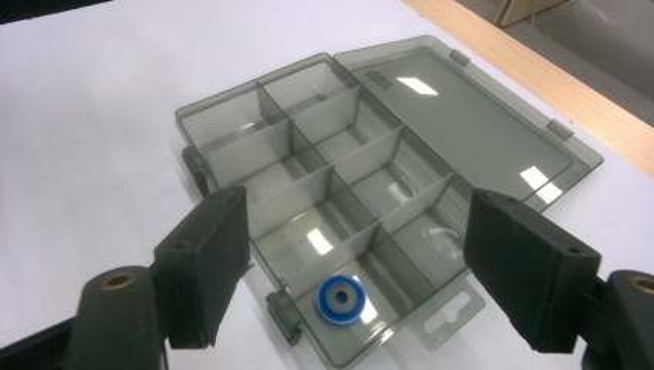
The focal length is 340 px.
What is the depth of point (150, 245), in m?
0.22
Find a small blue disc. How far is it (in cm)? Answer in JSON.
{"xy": [341, 293], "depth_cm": 20.3}
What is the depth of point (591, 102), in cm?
35.1
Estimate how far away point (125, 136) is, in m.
0.27
